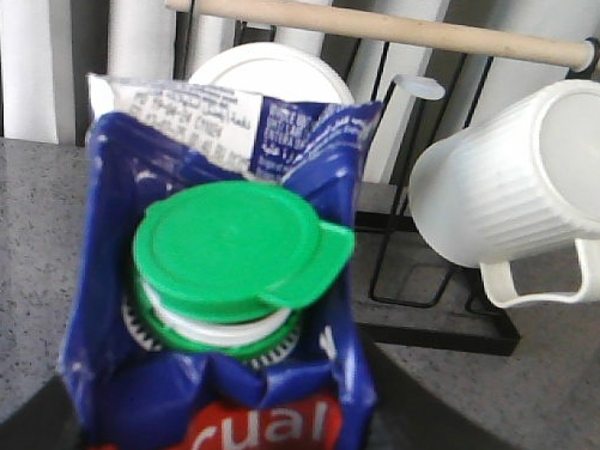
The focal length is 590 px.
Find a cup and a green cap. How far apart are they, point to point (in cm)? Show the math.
Cup: at (520, 186), depth ≈ 26.8 cm
Green cap: at (230, 251), depth ≈ 8.7 cm
Difference in the image plane ≈ 13.1 cm
Depth difference = 26.8 − 8.7 = 18.1 cm
Total distance = √(difference in the image plane² + depth difference²) = √(13.1² + 18.1²) = 22.3 cm
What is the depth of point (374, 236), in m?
0.452
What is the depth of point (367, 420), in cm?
8.3
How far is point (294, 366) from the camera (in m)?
0.087
